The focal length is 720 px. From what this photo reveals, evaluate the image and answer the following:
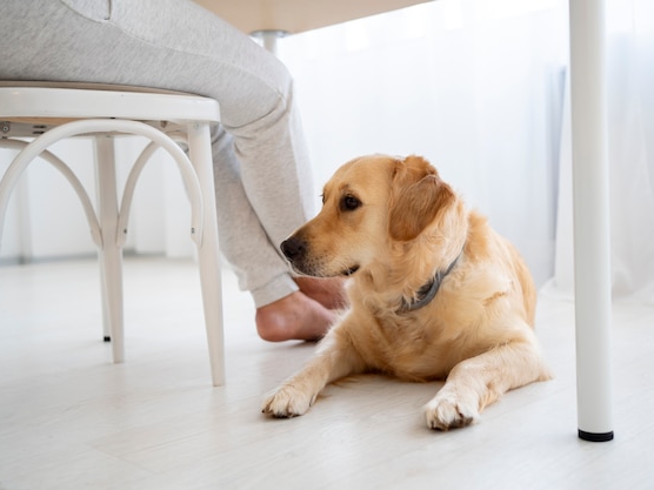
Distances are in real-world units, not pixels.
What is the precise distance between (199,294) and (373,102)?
1066mm

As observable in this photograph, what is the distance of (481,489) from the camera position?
0.86 m

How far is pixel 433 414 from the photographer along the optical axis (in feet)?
3.61

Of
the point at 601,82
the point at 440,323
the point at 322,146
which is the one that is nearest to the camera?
the point at 601,82

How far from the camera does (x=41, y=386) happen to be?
1.52 metres

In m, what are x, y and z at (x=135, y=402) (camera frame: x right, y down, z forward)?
(-0.36, 0.30, 1.36)

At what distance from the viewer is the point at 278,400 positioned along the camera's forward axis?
4.01 ft

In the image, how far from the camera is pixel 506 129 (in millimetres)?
2582

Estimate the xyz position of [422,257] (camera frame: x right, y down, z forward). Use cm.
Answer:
(19, 3, 139)

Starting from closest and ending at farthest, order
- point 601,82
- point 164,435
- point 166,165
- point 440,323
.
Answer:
point 601,82
point 164,435
point 440,323
point 166,165

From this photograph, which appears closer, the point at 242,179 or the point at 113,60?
the point at 113,60

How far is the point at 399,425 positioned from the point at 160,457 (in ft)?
1.21

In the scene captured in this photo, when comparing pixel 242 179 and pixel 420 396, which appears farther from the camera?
pixel 242 179

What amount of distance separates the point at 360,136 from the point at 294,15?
1234 millimetres

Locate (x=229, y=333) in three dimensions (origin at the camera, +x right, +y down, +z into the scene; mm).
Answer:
(-279, 253, 2065)

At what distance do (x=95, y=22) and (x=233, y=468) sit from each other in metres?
0.69

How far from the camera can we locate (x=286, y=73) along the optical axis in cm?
154

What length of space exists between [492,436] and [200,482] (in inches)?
16.9

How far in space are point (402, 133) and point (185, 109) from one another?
66.0 inches

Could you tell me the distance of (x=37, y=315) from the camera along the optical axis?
8.24ft

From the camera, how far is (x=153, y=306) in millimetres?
2645

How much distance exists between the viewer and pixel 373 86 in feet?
9.71

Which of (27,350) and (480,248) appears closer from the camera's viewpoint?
(480,248)
